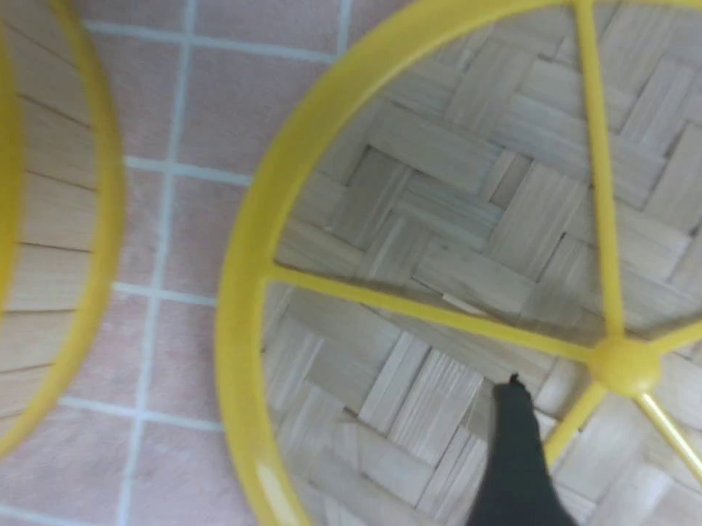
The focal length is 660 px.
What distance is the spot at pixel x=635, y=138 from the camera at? 0.197 meters.
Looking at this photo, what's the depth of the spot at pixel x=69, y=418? 0.221 meters.
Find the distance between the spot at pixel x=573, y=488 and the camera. 0.203 meters.
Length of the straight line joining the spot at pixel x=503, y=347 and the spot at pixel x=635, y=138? 0.074 meters.
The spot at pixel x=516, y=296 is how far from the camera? 0.202 meters.
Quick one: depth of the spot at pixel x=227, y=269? 0.212 meters.
